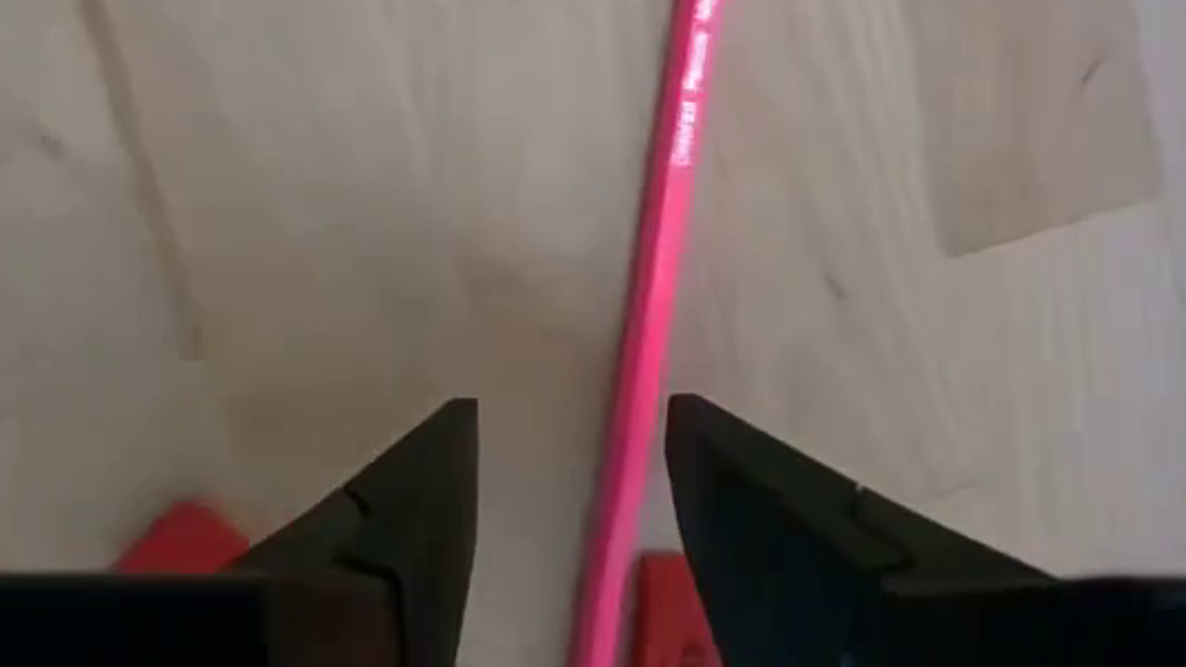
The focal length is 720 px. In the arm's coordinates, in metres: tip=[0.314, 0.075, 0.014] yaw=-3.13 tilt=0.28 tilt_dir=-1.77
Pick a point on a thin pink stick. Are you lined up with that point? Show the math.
Thin pink stick: pixel (648, 327)
Where the gripper would land: (548, 388)
Offset right in the picture ≈ 0.019 m
Offset up in the picture ≈ 0.012 m
Picture right, in the arm's axes = (cos(yaw), sin(yaw)) = (cos(-3.13), sin(-3.13)) = (-1.000, -0.012)
Picture up, in the arm's axes = (-sin(yaw), cos(yaw)) = (0.012, -1.000)
Move = offset right · picture right + offset up · picture up = 0.019 · (-1.000, -0.012) + 0.012 · (0.012, -1.000) = (-0.019, -0.012) m
Goal = tip + move = (0.314, 0.075) + (-0.019, -0.012) = (0.295, 0.063) m
Length of the move = √((-0.019)² + (-0.012)²) = 0.022 m
Lined up (within 0.02 m)? 0.022 ≥ 0.02, so no
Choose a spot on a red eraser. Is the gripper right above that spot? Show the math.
Red eraser: pixel (190, 543)
Where the gripper would land: (548, 388)
Offset right in the picture ≈ -0.064 m
Offset up in the picture ≈ -0.027 m
Picture right, in the arm's axes = (cos(yaw), sin(yaw)) = (cos(-3.13), sin(-3.13)) = (-1.000, -0.012)
Picture up, in the arm's axes = (-sin(yaw), cos(yaw)) = (0.012, -1.000)
Move = offset right · picture right + offset up · picture up = -0.064 · (-1.000, -0.012) + (-0.027) · (0.012, -1.000) = (0.064, 0.028) m
Goal = tip + move = (0.314, 0.075) + (0.064, 0.028) = (0.378, 0.103) m
Length of the move = √(0.064² + 0.028²) = 0.070 m
Lined up (within 0.02 m)? 0.070 ≥ 0.02, so no
